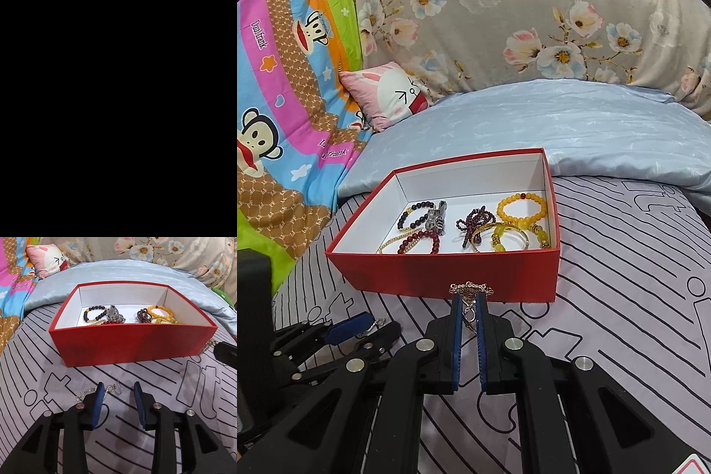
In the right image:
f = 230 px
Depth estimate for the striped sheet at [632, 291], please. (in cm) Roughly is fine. 16
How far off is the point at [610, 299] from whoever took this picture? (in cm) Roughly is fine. 17
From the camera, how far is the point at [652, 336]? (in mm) 128
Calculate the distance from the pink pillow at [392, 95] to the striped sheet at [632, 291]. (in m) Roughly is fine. 1.02
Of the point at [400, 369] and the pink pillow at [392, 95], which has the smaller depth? point at [400, 369]
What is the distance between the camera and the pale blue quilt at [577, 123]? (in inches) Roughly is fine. 16
